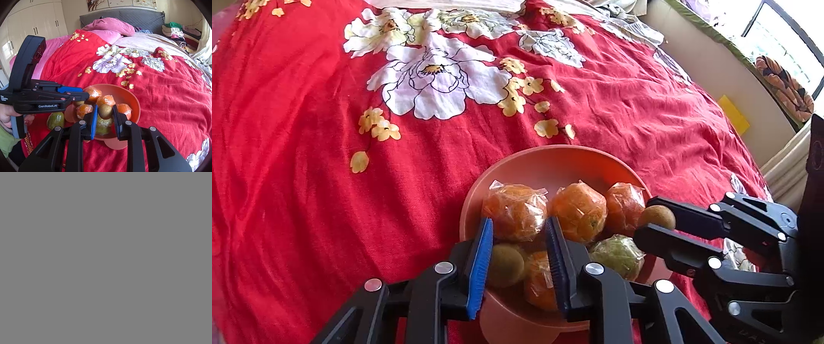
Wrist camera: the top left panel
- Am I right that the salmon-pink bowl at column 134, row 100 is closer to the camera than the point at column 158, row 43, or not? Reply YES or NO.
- YES
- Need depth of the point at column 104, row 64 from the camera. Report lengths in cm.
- 30.4 cm
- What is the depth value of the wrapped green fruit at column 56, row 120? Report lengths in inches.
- 5.6 in
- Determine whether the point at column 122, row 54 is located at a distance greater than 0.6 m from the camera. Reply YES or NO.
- NO
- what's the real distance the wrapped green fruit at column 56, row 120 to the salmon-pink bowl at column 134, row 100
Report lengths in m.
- 0.173 m
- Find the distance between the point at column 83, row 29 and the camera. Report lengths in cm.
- 77.8 cm
